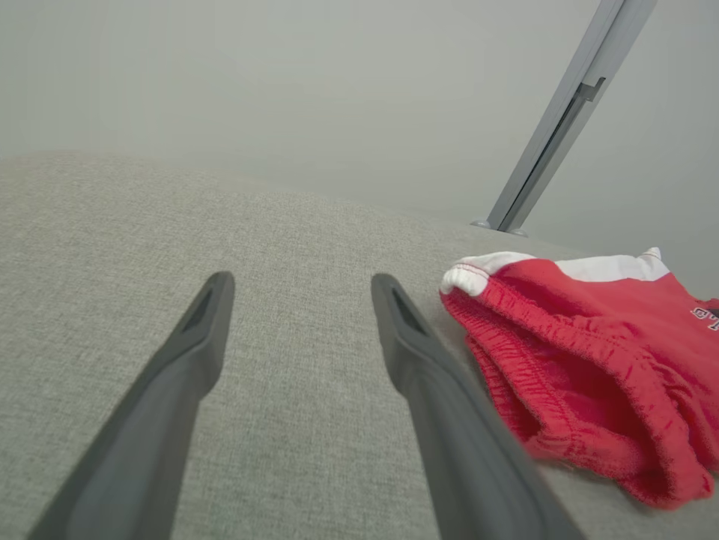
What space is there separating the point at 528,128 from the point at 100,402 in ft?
2.132

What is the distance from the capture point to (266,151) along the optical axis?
24.55 inches

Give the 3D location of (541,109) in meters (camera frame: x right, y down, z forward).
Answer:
(0.275, -0.244, 0.582)

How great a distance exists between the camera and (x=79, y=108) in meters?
0.585

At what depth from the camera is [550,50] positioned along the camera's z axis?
53.4 cm

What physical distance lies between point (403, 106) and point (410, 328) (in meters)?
0.564

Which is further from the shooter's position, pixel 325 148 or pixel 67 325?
pixel 325 148

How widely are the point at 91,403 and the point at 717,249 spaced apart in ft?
3.116

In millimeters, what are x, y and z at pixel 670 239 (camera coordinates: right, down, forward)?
(554, -55, 705)

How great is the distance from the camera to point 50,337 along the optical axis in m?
0.153

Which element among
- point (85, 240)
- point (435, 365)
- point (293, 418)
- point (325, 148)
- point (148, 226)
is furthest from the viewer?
point (325, 148)

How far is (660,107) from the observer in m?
0.576

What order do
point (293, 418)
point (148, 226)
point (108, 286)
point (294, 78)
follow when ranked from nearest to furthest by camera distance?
point (293, 418) → point (108, 286) → point (148, 226) → point (294, 78)

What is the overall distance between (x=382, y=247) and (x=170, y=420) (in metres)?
0.236

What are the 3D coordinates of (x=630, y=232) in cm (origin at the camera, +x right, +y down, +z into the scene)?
(48.0, -6.8, 69.9)

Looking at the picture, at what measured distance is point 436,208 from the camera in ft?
2.226

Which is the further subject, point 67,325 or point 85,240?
point 85,240

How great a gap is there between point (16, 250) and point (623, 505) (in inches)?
13.15

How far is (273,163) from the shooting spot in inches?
25.01

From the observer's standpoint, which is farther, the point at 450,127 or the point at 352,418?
the point at 450,127

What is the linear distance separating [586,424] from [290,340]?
13.4 centimetres

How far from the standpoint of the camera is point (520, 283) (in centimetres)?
19.5

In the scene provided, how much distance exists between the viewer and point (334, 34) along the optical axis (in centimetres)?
52.0
